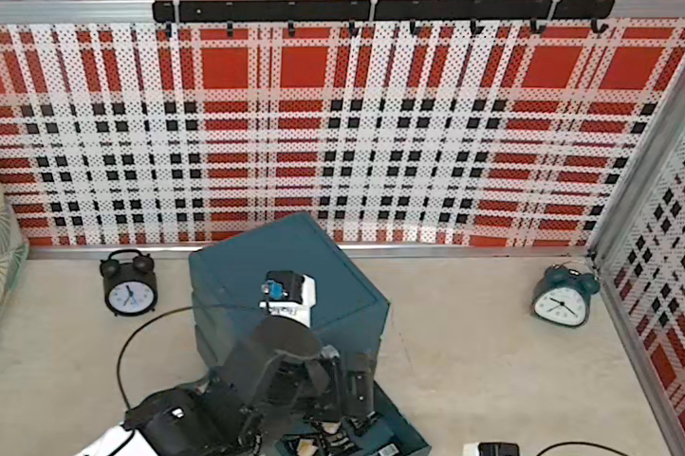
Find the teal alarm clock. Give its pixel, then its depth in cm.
(564, 294), 109.2 cm
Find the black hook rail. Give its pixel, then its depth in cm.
(476, 10), 90.3 cm
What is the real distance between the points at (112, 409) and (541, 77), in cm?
80.6
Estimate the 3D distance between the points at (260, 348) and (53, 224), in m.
0.837
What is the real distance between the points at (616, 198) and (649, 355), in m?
0.270
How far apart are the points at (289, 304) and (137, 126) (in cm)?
57.4
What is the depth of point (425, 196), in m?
1.231
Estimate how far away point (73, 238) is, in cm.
129.1
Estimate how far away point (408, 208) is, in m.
1.248
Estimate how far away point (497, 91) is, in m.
1.054
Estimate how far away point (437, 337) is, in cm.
111.0
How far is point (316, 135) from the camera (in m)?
1.121
